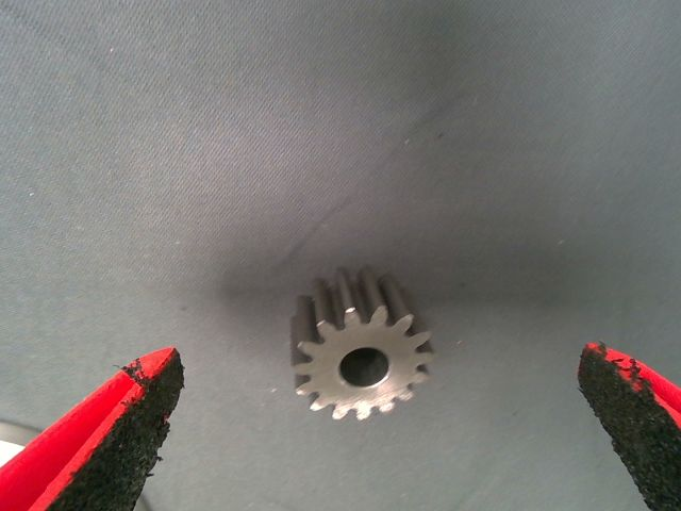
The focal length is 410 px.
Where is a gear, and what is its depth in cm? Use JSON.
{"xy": [360, 343], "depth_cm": 11.9}
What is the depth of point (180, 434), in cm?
15.4
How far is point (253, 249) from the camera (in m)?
0.130
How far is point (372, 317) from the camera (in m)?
0.116
